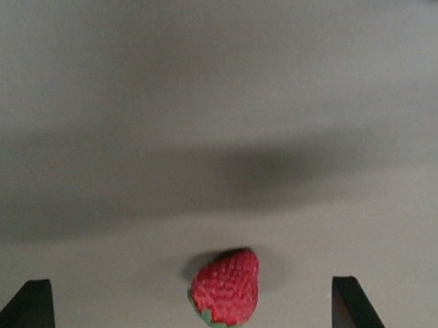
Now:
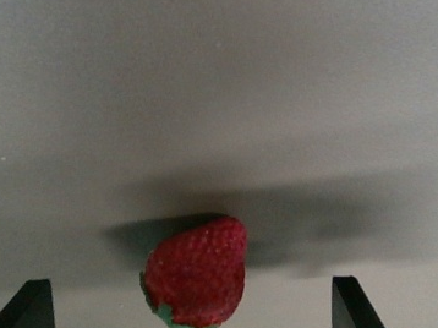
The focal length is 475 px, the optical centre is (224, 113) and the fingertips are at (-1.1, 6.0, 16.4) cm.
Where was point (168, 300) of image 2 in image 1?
[208, 307]
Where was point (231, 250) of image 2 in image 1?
[250, 273]
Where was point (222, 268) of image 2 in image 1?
[243, 286]
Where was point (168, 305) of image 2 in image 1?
[208, 310]
